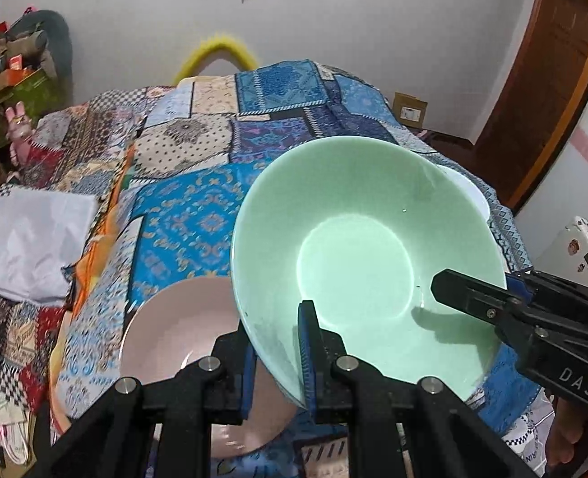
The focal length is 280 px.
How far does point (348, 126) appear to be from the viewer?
0.619 metres

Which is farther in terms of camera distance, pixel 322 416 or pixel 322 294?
pixel 322 294

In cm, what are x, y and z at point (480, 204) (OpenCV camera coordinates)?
(34.0, -6.2, 41.8)

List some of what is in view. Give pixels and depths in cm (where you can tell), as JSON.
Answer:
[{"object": "green bowl", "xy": [363, 260], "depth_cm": 16.0}, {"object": "pink plate", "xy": [184, 350]}]

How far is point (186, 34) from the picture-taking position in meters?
1.097

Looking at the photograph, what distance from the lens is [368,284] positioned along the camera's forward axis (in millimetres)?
155

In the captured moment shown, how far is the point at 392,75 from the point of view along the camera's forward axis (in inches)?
59.78

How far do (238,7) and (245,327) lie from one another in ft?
5.216

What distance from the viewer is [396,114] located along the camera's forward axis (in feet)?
4.755

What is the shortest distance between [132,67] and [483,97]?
2.566m

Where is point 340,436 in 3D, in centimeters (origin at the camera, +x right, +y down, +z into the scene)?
(4.4, 17.7, 20.1)

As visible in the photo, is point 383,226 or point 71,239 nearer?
point 383,226

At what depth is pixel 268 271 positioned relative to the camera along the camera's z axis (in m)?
0.126

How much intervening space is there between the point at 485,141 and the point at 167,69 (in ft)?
7.986

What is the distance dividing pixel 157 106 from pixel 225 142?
31.0cm

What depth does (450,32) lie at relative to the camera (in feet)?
4.104

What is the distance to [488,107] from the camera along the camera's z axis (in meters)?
1.721

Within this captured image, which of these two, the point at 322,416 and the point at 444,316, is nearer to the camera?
the point at 322,416
